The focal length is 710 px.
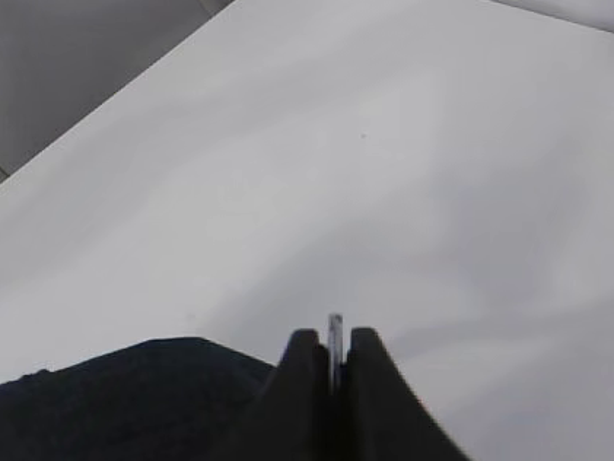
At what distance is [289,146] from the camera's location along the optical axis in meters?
0.531

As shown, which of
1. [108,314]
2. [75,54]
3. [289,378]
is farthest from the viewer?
[75,54]

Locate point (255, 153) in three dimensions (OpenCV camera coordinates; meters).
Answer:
(-0.039, -0.058, 0.546)

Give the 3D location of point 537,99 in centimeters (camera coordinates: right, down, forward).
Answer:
(14.0, -7.9, 42.9)

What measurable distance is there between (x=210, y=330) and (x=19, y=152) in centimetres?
72.9

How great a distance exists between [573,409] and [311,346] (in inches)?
8.81

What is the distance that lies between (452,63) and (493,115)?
7.4cm

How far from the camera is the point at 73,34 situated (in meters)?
0.974

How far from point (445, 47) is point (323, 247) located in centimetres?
18.2

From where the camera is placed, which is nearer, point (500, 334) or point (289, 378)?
point (289, 378)

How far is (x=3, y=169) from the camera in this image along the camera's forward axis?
1046mm

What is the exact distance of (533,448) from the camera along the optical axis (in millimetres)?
296

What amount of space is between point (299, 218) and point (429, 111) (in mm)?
112

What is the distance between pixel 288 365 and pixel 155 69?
2.222 ft

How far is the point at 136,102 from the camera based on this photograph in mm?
711

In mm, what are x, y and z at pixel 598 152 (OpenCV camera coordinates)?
(157, -42, 379)

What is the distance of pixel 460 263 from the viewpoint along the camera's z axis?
1.240 ft

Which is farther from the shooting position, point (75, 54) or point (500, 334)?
point (75, 54)

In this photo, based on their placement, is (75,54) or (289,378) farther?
(75,54)

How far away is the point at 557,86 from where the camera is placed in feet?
1.399

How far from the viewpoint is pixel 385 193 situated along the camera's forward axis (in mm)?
445

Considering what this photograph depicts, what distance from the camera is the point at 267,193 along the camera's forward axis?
50.7 centimetres

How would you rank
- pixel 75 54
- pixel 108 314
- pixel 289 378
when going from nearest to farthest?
pixel 289 378 → pixel 108 314 → pixel 75 54
